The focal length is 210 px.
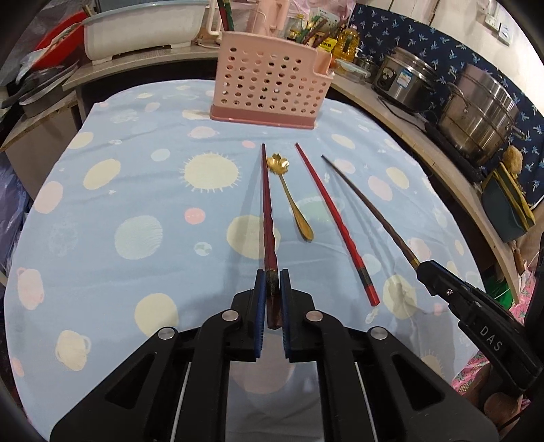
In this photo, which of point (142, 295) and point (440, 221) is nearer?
point (142, 295)

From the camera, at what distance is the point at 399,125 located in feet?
1.56

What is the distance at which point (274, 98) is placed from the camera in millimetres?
288

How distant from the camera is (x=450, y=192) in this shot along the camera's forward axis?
0.39 metres

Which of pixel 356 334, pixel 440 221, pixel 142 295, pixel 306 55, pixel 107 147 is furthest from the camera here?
pixel 440 221

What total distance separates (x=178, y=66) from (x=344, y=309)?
2.210 ft

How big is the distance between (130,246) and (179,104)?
279 mm

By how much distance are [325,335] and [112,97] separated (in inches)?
21.80

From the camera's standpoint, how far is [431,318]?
0.17 meters

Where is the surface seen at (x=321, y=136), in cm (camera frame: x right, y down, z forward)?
(8.4, -14.5, 33.5)

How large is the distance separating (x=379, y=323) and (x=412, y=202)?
0.23 meters

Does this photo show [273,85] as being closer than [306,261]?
No

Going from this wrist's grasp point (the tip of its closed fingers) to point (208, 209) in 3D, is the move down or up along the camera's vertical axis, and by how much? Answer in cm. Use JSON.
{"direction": "up", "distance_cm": 4.5}

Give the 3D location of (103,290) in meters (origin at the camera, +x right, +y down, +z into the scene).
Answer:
(-0.133, 0.055, 0.118)

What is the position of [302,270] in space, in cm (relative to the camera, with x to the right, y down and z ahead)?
(2.6, 4.3, 17.5)

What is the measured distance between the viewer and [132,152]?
21.1 centimetres

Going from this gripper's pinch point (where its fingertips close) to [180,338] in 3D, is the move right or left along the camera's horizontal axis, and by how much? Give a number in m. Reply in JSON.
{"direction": "left", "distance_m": 0.036}

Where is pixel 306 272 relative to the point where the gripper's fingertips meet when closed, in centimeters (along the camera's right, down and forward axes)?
(2.9, 0.9, 4.5)

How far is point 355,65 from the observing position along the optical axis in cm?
70.1

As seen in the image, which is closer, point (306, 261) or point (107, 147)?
point (306, 261)

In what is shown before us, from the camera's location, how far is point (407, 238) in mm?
237

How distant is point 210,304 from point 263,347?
0.05 m

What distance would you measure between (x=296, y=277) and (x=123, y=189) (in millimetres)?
193

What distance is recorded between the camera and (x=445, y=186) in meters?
0.40

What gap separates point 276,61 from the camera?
0.23 m

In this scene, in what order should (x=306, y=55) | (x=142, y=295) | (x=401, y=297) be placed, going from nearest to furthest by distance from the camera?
(x=142, y=295) → (x=401, y=297) → (x=306, y=55)

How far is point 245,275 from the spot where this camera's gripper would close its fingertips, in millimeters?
38
